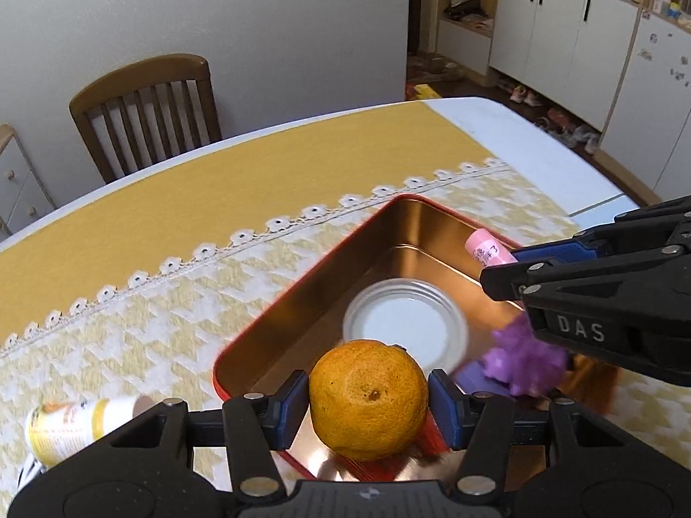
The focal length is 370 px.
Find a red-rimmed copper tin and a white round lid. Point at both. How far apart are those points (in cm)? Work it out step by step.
Red-rimmed copper tin: at (323, 281), depth ~ 22.4 cm
White round lid: at (405, 326), depth ~ 22.6 cm
Offset in the image plane ~ 5.7 cm
Depth offset = 22.6 - 22.4 = 0.2 cm
Straight-line distance = sqrt(offset in the image plane**2 + depth offset**2) = sqrt(5.7**2 + 0.2**2) = 5.7 cm
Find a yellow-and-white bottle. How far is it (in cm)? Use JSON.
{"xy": [76, 422], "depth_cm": 16.1}
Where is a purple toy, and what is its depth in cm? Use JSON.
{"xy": [521, 360], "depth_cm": 19.2}
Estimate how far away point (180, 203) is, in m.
0.341
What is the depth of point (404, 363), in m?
0.140
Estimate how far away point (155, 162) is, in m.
0.905
